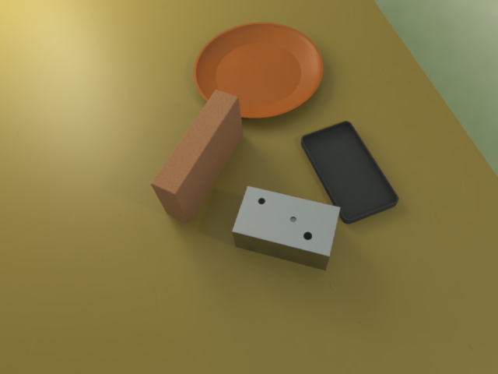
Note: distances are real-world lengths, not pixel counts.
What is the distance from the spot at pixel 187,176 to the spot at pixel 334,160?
About 191mm.
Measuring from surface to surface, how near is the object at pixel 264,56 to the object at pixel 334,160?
About 41mm.
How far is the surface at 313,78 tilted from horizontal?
About 27 deg.
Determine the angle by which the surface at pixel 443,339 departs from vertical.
About 90 deg.
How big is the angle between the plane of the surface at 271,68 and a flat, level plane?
About 0 deg.
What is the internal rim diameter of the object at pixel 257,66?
About 177mm.
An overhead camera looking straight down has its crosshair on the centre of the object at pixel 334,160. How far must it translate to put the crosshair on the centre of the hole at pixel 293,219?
About 110mm.
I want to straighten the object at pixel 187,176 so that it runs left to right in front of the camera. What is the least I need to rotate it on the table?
About 63 deg.
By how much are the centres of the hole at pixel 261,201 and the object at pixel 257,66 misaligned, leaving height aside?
About 230mm.
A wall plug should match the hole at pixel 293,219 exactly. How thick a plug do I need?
About 7mm.
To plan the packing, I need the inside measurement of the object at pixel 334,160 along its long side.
About 126mm.
